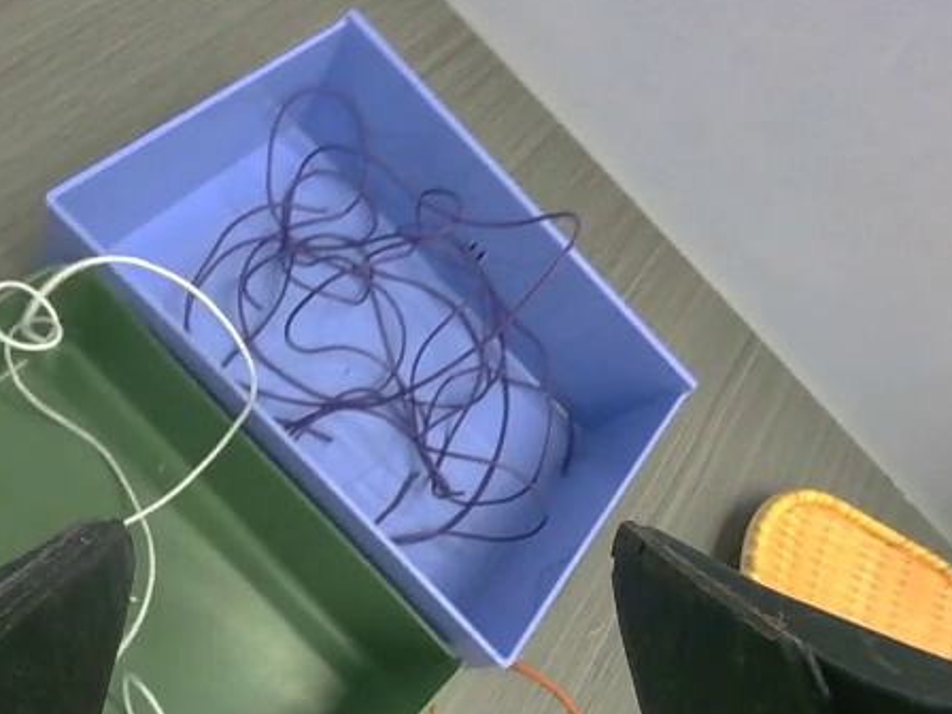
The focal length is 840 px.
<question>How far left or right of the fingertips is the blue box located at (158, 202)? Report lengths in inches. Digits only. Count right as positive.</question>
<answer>-3.6</answer>
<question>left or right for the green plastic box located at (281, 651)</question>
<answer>left</answer>
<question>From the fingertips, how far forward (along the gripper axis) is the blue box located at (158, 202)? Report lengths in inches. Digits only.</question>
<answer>8.6</answer>
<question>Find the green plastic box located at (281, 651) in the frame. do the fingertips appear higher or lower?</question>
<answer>higher</answer>
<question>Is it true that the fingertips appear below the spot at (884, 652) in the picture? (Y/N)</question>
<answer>N</answer>
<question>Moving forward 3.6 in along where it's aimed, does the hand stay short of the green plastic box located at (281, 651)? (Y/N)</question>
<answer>N</answer>
